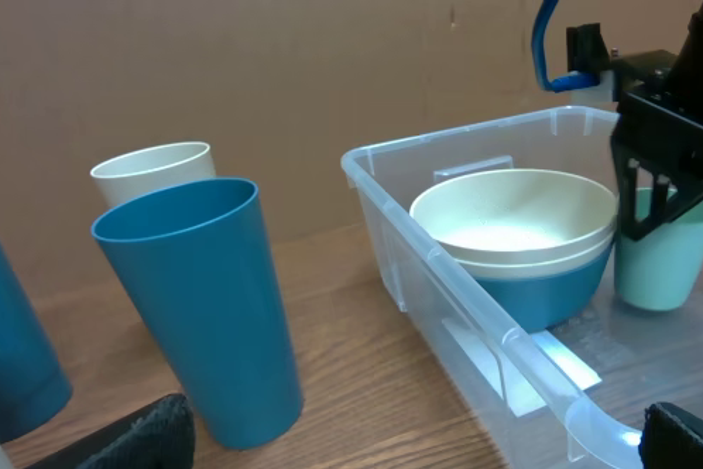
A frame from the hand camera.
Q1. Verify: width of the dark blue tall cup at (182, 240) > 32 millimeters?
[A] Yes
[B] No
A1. [A] Yes

